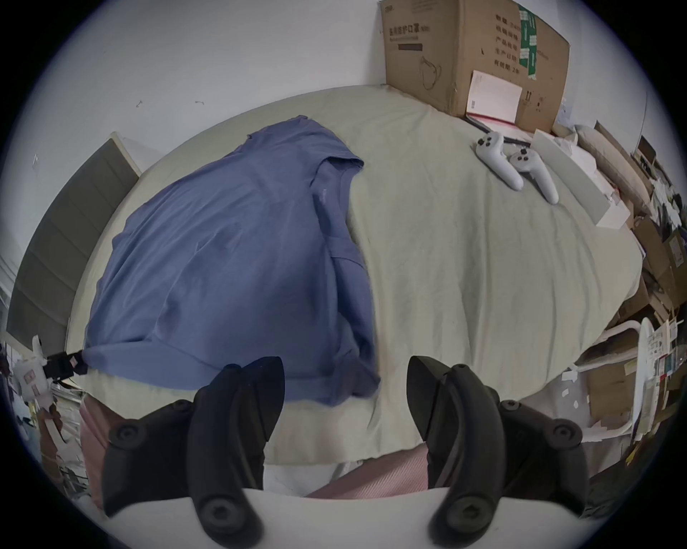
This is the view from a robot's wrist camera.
**Let me know the depth of the surface at 235,358.
1. 0.332 m 2. 0.229 m 3. 0.159 m 4. 0.110 m**
3.

**Can you tell how far the surface at 329,302 is from the camera?
1. 0.080 m 2. 0.164 m**
2.

**From this vantage point, how far off is the surface at 237,242?
1. 0.222 m 2. 0.432 m**
1.

